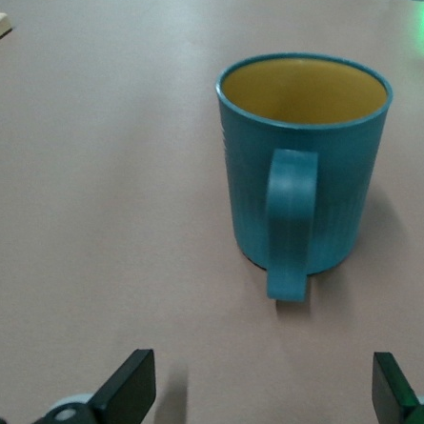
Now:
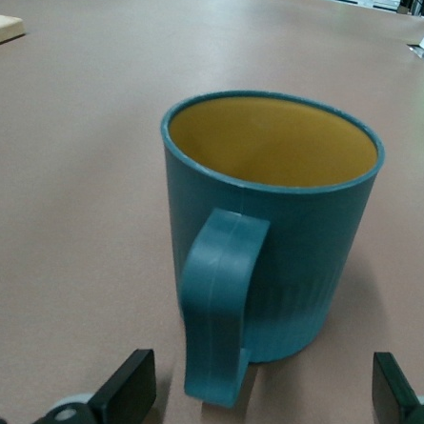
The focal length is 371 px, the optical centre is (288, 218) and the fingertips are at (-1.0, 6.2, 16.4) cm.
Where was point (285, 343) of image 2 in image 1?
[330, 255]
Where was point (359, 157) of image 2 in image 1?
[371, 96]
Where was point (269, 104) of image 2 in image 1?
[288, 63]
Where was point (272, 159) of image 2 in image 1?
[295, 111]
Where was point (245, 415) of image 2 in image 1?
[310, 312]
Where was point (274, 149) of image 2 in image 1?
[296, 101]
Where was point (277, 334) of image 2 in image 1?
[325, 247]
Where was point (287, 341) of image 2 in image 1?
[332, 253]
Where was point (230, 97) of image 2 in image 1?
[257, 62]
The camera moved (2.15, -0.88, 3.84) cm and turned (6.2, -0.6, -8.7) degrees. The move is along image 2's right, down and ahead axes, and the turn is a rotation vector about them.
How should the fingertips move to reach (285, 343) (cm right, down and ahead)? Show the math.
Match in image 1: (330, 255)
Lens distortion: small
Without the rotation = (330, 255) rotated by (-6.2, 0.6, 8.7) degrees = (325, 302)
Shift in y = 302 - 343 = -41 px
Pixels from centre = 302 - 218 = 84 px
Depth = (focal length · move down - pixels from centre · move ahead) / shift = (371 · (-0.88) - 84 · 3.84) / (-41) = (-326.48 - 322.56) / (-41) = -649.04 / (-41) = 15.8 cm
Right of the camera = (x - centre x) · depth / focal length = (285 - 288) · 15.8 / 371 = -0.1 cm
Down from the camera = (y - centre y) · depth / focal length = (343 - 218) · 15.8 / 371 = 5.3 cm
From the fingertips = (right, down, depth) - fingertips = (-0.1, 5.3, 15.8) - (-1.0, 6.2, 16.4) = (0.9, -0.9, -0.6) cm
If I closed now, would that point be between the fingertips? yes
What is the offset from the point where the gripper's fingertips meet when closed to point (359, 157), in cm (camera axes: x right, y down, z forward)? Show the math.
Match in image 1: (371, 96)
Lens distortion: small
Without the rotation = (371, 96) rotated by (-6.2, 0.6, 8.7) degrees = (387, 152)
Shift in x = 387 - 359 = 28 px
Pixels from centre = 387 - 288 = 99 px
Depth = (focal length · move right - pixels from centre · move ahead) / shift = (371 · 2.15 - 99 · 3.84) / 28 = (797.65 - 380.16) / 28 = 417.49 / 28 = 14.9 cm
Right of the camera = (x - centre x) · depth / focal length = (359 - 288) · 14.9 / 371 = 2.9 cm
Down from the camera = (y - centre y) · depth / focal length = (157 - 218) · 14.9 / 371 = -2.4 cm
From the fingertips = (right, down, depth) - fingertips = (2.9, -2.4, 14.9) - (-1.0, 6.2, 16.4) = (3.9, -8.6, -1.5) cm
If I closed now, would that point be between the fingertips? no
